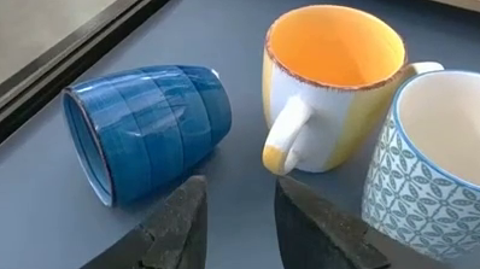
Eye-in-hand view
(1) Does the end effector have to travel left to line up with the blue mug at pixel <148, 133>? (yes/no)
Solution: yes
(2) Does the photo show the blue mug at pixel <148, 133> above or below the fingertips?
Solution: above
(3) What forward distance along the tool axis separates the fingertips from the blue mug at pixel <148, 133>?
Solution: approx. 12.5 cm
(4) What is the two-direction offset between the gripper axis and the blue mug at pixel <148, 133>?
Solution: left: 4.5 cm, then down: 3.1 cm
